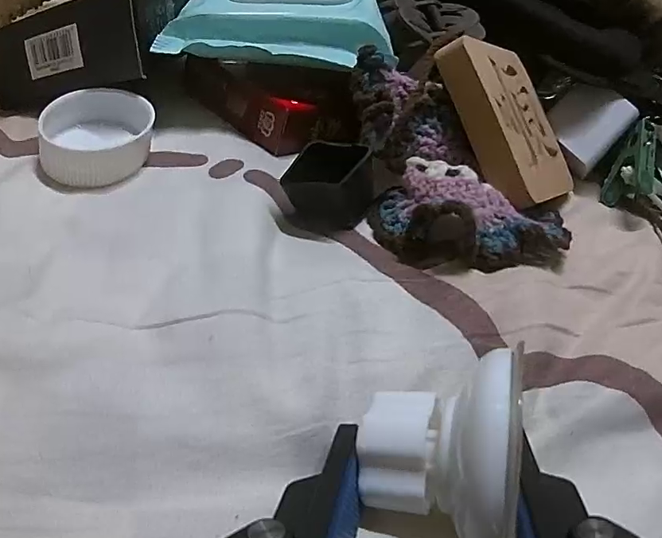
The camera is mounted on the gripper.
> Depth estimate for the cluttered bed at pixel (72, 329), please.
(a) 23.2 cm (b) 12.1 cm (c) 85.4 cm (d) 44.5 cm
b
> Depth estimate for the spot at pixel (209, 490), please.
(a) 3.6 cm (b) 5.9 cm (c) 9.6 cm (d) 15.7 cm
c
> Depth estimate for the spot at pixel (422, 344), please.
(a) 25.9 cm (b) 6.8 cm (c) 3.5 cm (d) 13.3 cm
d
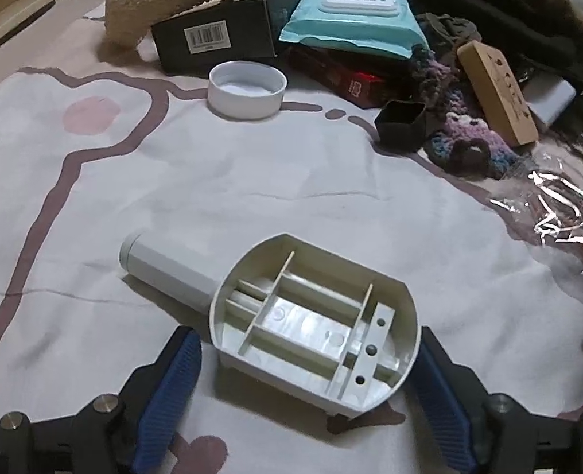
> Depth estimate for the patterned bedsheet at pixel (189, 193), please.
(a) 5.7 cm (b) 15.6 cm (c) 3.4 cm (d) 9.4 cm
b
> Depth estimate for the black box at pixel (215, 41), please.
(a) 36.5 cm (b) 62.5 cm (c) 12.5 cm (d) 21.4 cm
d
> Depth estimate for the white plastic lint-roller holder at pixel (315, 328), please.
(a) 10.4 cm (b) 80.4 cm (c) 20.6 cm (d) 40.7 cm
a
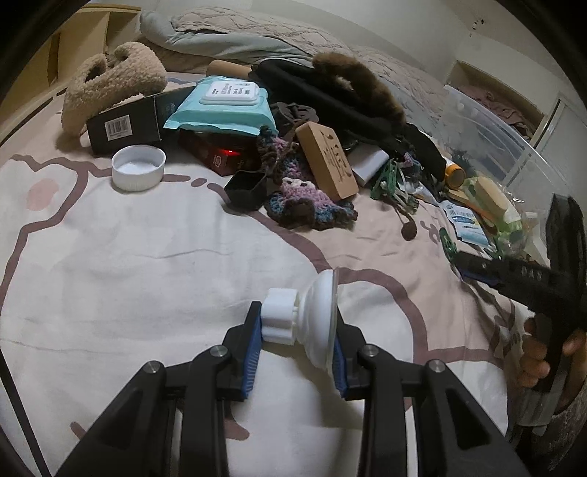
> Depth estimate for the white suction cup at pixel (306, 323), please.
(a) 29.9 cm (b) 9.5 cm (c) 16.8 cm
b
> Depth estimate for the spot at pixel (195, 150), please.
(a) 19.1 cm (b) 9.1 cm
a
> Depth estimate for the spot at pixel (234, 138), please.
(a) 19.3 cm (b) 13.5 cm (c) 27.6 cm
a
